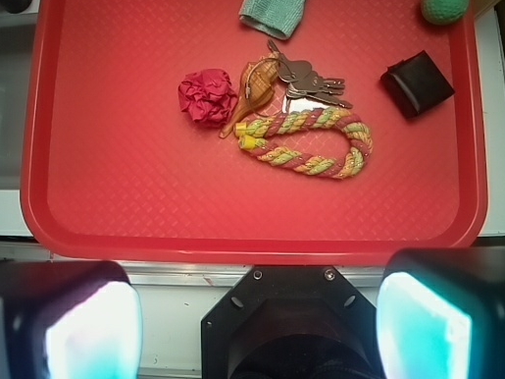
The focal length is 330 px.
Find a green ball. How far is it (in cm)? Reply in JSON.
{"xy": [444, 0], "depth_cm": 26.4}
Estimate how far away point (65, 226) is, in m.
0.290
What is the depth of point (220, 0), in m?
0.309
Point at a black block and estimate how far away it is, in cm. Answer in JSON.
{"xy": [419, 82], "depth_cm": 26.9}
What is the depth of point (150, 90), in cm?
30.1
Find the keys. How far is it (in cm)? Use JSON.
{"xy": [306, 82], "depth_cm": 29.1}
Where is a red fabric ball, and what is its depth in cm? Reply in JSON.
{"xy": [207, 95], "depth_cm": 26.5}
